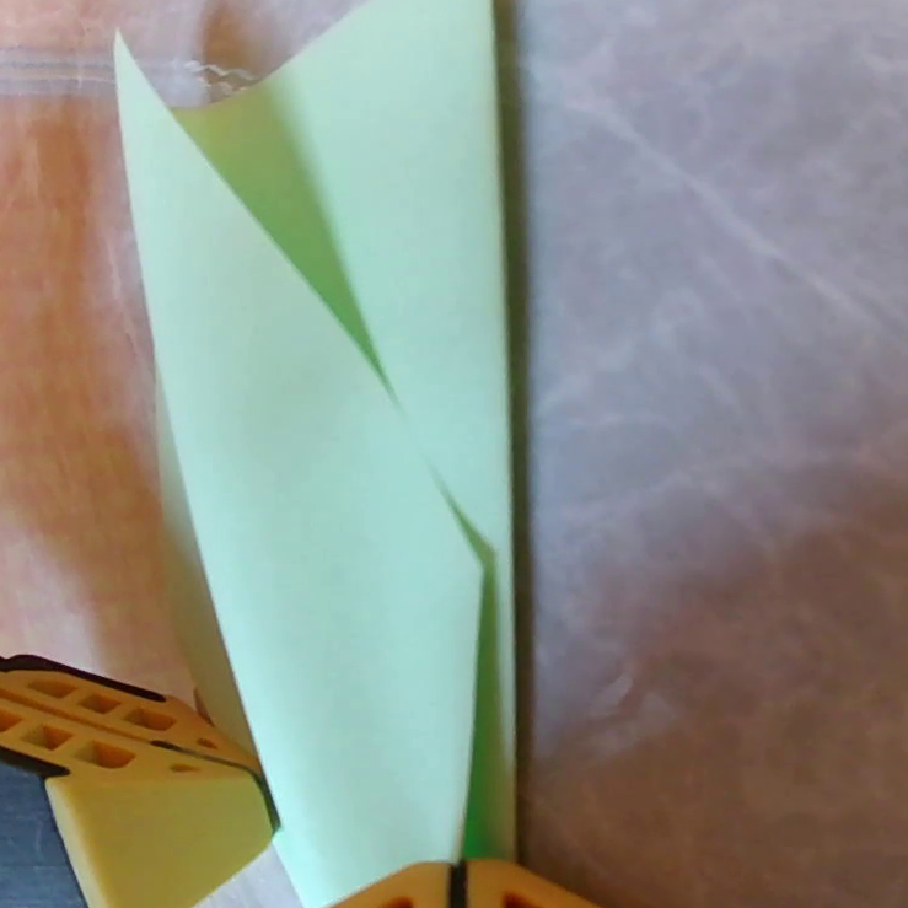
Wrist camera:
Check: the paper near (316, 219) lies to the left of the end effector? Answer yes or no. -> yes
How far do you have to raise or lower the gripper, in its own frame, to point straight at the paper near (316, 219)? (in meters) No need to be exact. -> up by 0.07
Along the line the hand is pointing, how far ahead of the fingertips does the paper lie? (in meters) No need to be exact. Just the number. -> 0.04
